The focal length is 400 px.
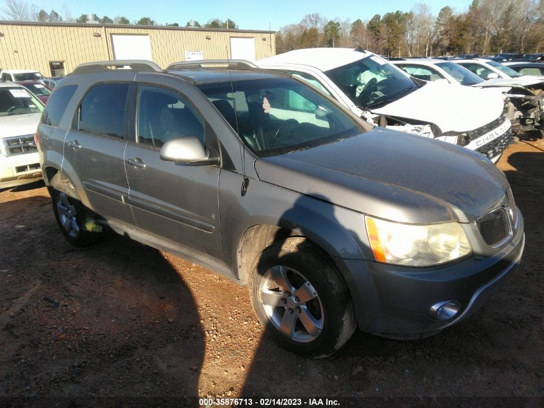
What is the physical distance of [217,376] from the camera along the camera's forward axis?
261cm

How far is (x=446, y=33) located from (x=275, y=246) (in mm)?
59907

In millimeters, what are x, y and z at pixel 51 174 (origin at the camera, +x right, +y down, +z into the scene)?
(-2522, -331, 4572)

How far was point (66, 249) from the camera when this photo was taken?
15.0 ft

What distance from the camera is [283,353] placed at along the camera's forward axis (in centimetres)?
279

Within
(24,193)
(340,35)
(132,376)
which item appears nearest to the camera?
(132,376)

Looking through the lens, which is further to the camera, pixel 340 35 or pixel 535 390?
pixel 340 35

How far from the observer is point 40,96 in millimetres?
13171

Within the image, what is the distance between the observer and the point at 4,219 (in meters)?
5.58

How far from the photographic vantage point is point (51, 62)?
33.0 meters

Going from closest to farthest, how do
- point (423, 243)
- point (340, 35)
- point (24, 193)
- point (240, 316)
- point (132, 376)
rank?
point (423, 243)
point (132, 376)
point (240, 316)
point (24, 193)
point (340, 35)

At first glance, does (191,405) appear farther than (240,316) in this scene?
No

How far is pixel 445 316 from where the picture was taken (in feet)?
7.27

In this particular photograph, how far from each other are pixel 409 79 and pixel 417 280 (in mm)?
5023

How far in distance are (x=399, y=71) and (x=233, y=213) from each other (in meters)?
4.89

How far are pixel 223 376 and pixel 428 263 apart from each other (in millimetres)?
1481

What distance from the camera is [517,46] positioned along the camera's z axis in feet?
157

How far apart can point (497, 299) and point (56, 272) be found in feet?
13.3

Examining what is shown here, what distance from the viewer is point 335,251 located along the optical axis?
2275mm

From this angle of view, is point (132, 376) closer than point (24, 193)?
Yes

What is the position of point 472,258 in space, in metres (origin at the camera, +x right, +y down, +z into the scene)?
(1.12, 0.30, 2.23)

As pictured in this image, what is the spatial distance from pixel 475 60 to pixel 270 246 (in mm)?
11441

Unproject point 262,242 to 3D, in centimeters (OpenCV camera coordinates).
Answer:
(-7, 27, 280)
